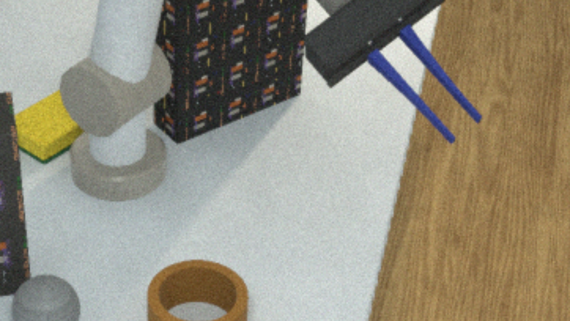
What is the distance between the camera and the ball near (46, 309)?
1.15 m

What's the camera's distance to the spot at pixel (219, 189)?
1.39 m

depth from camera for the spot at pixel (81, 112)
1.32 m

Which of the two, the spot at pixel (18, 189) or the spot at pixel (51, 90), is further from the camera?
The spot at pixel (51, 90)

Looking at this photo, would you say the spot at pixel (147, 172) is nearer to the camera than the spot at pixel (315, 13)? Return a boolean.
True

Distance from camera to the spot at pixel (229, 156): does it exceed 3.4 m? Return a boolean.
False

